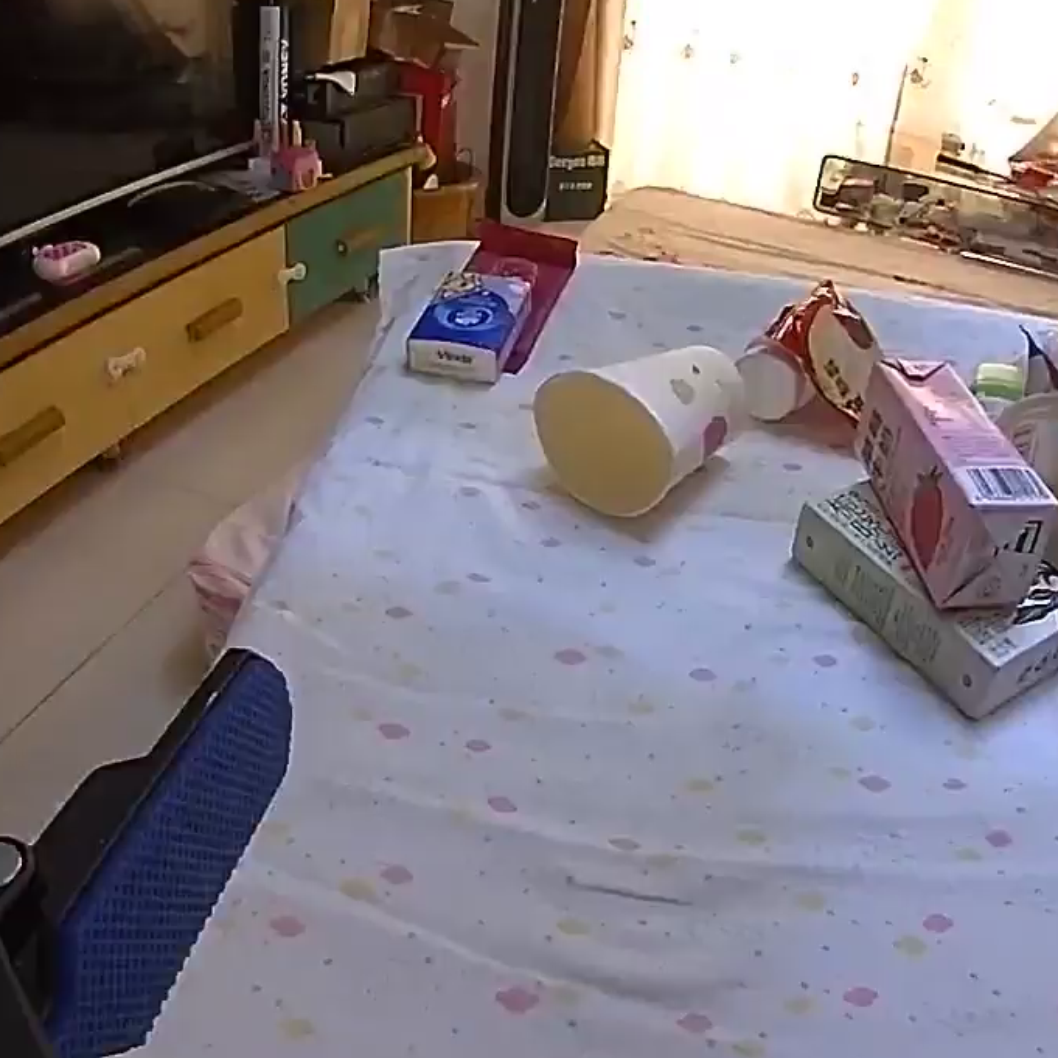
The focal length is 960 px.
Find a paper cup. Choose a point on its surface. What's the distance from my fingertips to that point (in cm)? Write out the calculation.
Where the fingertips would meet: at (662, 651), depth ~ 13.1 cm
Paper cup: at (636, 426), depth ~ 40.7 cm
Forward = object depth - fingertip depth = 40.7 - 13.1 = 27.6 cm
Right of the fingertips ~ -1.2 cm
Down from the fingertips ~ -2.4 cm
Straight-line distance = sqrt(forward**2 + right**2 + down**2) = sqrt(27.6**2 + (-1.2)**2 + (-2.4)**2) = 27.7 cm
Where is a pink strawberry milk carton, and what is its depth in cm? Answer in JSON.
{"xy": [971, 510], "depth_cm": 32.5}
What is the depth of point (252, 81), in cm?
195.9
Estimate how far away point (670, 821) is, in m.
0.287
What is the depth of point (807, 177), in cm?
300.0
